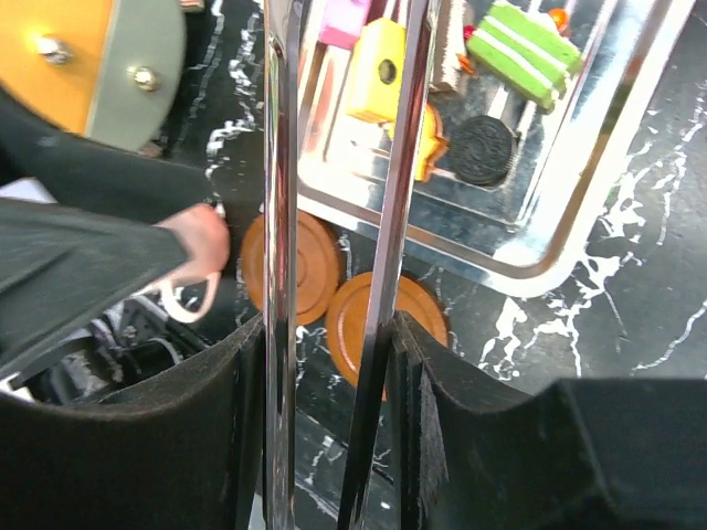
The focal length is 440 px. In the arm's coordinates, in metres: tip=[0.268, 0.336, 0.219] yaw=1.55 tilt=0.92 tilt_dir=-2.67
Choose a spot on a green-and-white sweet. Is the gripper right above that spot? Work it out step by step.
Green-and-white sweet: pixel (524, 50)
Where the gripper would land: (476, 270)
Gap right in the picture ~ 0.031 m
Gap up in the picture ~ 0.140 m
Picture right, in the arm's axes = (cos(yaw), sin(yaw)) = (cos(1.55), sin(1.55)) = (0.021, 1.000)
Picture up, in the arm's axes = (-sin(yaw), cos(yaw)) = (-1.000, 0.021)
Move = gap right * picture right + gap up * picture up = 0.031 * (0.021, 1.000) + 0.140 * (-1.000, 0.021) = (-0.139, 0.034) m
New position = tip + move = (0.268, 0.336) + (-0.139, 0.034) = (0.129, 0.370) m
Distance to move = sqrt((-0.139)**2 + 0.034**2) = 0.143 m
Lined up (within 0.02 m)? 0.143 >= 0.02, so no
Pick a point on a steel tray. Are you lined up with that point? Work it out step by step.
Steel tray: pixel (512, 236)
Where the gripper would land: (476, 270)
Gap right in the picture ~ 0.021 m
Gap up in the picture ~ 0.024 m
Picture right, in the arm's axes = (cos(yaw), sin(yaw)) = (cos(1.55), sin(1.55)) = (0.021, 1.000)
Picture up, in the arm's axes = (-sin(yaw), cos(yaw)) = (-1.000, 0.021)
Move = gap right * picture right + gap up * picture up = 0.021 * (0.021, 1.000) + 0.024 * (-1.000, 0.021) = (-0.024, 0.022) m
New position = tip + move = (0.268, 0.336) + (-0.024, 0.022) = (0.244, 0.358) m
Distance to move = sqrt((-0.024)**2 + 0.022**2) = 0.033 m
Lined up (within 0.02 m)? 0.033 >= 0.02, so no
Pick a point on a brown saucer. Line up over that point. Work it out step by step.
Brown saucer: pixel (317, 251)
Where the gripper would land: (476, 270)
Gap right in the picture ~ -0.138 m
Gap up in the picture ~ 0.009 m
Picture right, in the arm's axes = (cos(yaw), sin(yaw)) = (cos(1.55), sin(1.55)) = (0.021, 1.000)
Picture up, in the arm's axes = (-sin(yaw), cos(yaw)) = (-1.000, 0.021)
Move = gap right * picture right + gap up * picture up = -0.138 * (0.021, 1.000) + 0.009 * (-1.000, 0.021) = (-0.012, -0.138) m
New position = tip + move = (0.268, 0.336) + (-0.012, -0.138) = (0.256, 0.198) m
Distance to move = sqrt((-0.012)**2 + (-0.138)**2) = 0.139 m
Lined up to begin with (within 0.02 m)? 0.139 >= 0.02, so no
